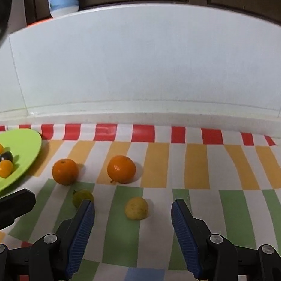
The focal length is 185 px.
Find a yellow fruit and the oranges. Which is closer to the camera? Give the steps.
Yellow fruit: at (136, 208), depth ≈ 20.4 cm
Oranges: at (65, 171), depth ≈ 25.2 cm
Depths: 20.4 < 25.2
Closer: yellow fruit
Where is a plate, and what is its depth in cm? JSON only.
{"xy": [22, 139], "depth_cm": 35.7}
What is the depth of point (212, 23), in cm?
23.5
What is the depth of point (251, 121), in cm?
32.0
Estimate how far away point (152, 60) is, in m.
0.296
